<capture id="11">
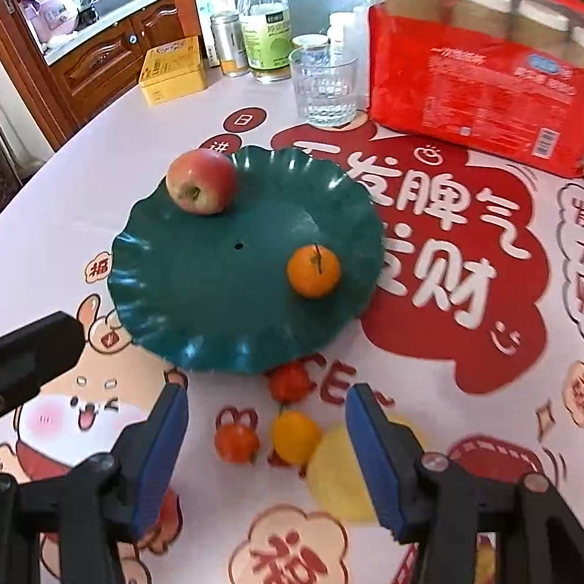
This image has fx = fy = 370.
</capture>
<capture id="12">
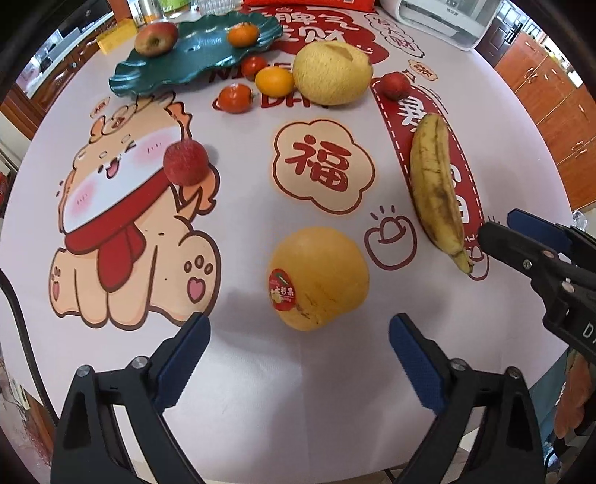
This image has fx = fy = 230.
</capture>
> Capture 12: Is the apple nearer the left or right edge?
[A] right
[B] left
[A]
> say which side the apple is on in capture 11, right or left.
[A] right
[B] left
[B]
